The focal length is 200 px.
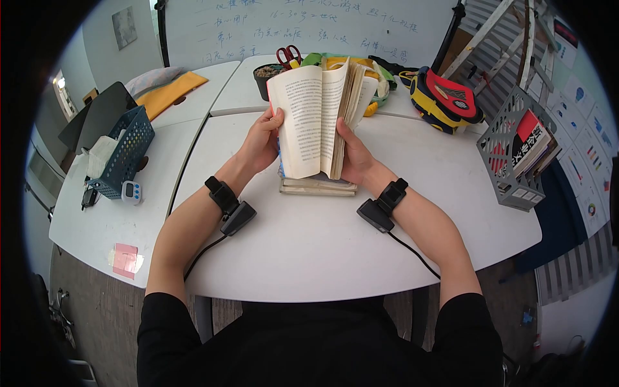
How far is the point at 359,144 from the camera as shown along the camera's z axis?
0.321 metres

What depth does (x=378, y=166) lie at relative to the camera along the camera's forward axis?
0.347m

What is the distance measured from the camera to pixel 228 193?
0.309m

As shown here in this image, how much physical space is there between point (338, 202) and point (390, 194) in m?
0.104

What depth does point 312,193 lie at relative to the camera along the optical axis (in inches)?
15.04

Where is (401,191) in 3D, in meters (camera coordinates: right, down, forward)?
(0.137, -0.019, 0.331)

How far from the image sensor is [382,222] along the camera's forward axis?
0.347 m

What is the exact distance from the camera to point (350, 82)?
0.910ft

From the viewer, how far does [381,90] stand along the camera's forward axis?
54.9 cm

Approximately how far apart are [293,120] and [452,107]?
497mm

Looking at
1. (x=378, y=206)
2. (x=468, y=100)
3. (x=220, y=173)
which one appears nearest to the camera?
(x=220, y=173)

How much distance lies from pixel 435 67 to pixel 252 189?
1132 mm

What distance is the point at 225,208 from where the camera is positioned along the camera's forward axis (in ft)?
1.029

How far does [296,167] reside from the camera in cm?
33.5

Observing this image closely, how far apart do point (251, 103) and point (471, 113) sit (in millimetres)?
695

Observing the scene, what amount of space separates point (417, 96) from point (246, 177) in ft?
1.883

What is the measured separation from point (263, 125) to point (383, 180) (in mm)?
234

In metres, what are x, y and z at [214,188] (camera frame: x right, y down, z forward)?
(-0.181, -0.022, 0.295)

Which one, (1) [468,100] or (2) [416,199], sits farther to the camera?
(1) [468,100]

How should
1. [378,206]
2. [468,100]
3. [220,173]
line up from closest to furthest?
[220,173] < [378,206] < [468,100]

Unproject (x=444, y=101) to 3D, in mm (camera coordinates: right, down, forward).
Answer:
(377, -316, 477)

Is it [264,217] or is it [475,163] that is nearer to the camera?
[264,217]

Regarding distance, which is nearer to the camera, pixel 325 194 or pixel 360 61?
pixel 325 194
